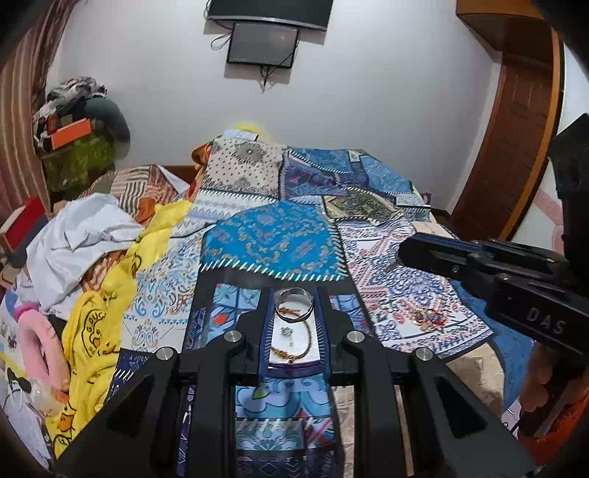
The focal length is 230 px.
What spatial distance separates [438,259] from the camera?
10.5cm

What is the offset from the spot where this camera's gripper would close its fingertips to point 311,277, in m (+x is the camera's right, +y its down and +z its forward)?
(0.023, 0.023, 0.197)

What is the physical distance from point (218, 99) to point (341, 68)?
82.4 cm

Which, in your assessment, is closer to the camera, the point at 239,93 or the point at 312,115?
the point at 239,93

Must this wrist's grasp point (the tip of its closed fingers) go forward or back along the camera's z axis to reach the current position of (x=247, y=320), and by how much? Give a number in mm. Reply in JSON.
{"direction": "back", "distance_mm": 39}

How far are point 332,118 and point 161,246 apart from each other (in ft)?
4.629

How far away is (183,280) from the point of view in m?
0.284

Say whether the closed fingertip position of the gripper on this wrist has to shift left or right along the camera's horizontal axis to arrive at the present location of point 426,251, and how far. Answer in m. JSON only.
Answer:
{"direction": "right", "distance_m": 0.074}

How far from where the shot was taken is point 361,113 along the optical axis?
138.5cm

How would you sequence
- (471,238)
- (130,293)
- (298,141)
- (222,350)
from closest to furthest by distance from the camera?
(222,350)
(130,293)
(298,141)
(471,238)

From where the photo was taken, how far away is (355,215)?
52.8cm

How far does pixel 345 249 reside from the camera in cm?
38.3

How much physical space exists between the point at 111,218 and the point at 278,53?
1.226 m

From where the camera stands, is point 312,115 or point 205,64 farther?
point 312,115

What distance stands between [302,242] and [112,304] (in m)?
0.376

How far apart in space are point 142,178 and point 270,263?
2.746ft

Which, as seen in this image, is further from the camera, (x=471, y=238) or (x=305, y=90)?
(x=471, y=238)

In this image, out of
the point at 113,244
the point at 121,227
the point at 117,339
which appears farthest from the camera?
the point at 121,227

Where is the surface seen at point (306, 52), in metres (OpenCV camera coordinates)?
(0.068, -1.164, 1.075)

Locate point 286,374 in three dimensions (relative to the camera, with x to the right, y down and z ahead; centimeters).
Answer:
(-0.9, 13.6, 19.5)

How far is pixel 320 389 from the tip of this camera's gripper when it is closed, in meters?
0.133

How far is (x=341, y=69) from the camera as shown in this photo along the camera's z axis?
3.830 ft

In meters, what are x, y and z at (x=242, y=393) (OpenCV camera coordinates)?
(-0.050, 0.149, 0.174)

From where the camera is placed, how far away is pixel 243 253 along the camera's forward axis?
31.6 cm

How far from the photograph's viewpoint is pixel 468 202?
5.704 ft

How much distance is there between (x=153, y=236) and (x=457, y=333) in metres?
0.530

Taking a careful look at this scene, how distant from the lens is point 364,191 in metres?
0.622
